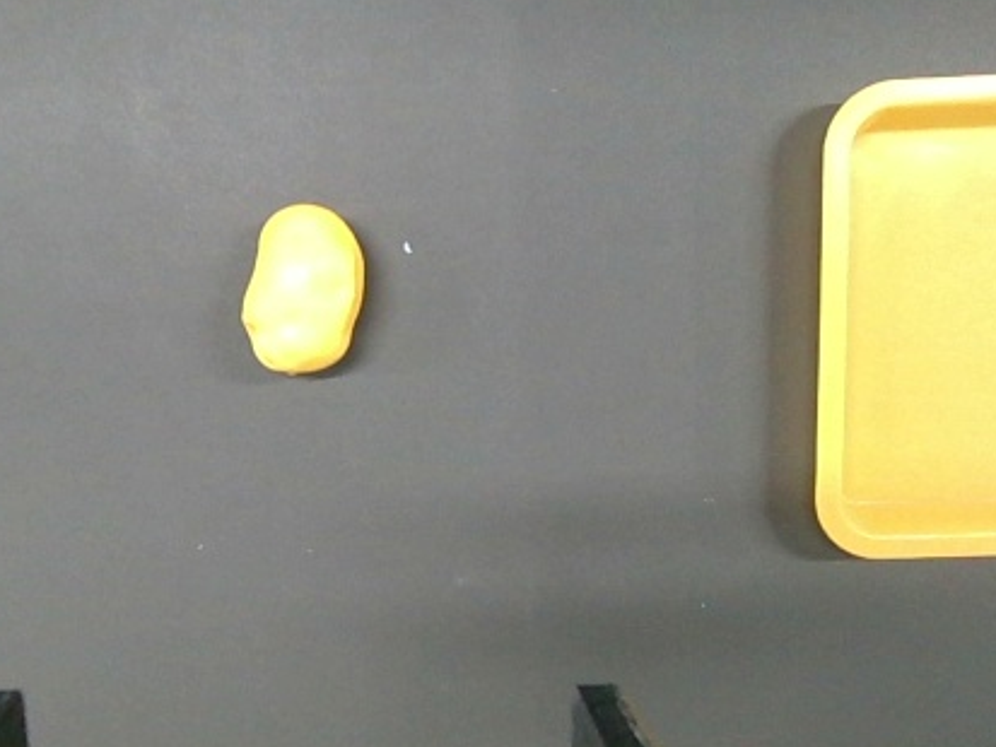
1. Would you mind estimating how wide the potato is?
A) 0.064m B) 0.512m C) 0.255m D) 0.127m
A
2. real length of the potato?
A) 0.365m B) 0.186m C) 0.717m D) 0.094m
D
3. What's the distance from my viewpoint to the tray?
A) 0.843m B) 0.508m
B
